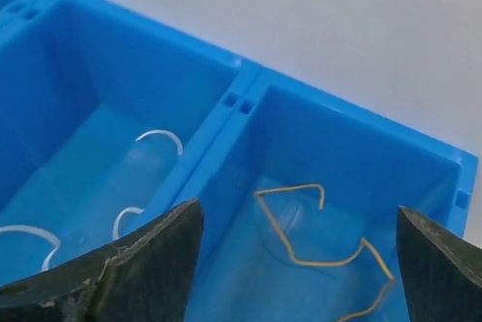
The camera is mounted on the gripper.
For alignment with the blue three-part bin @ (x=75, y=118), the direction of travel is left.
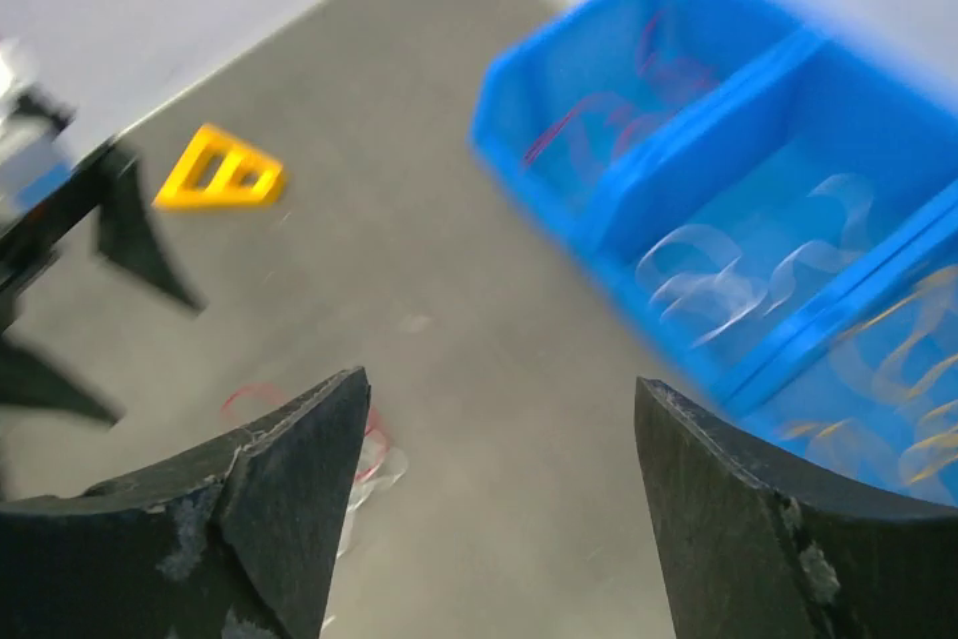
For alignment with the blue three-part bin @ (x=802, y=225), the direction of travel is right.
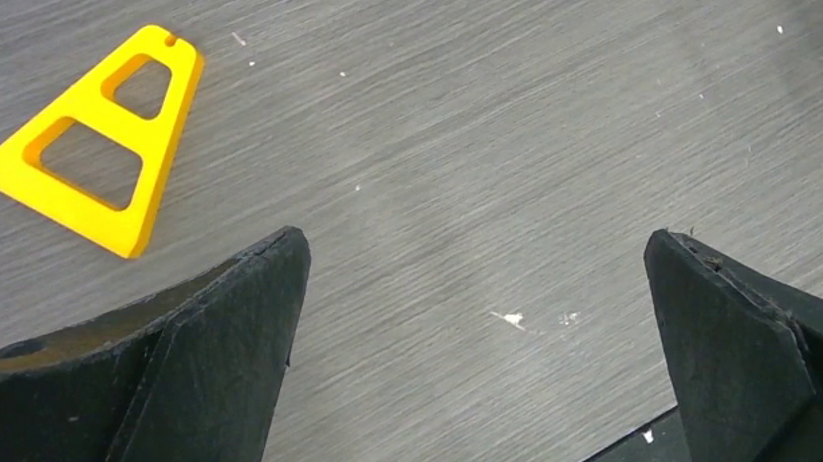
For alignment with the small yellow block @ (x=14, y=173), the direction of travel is left.
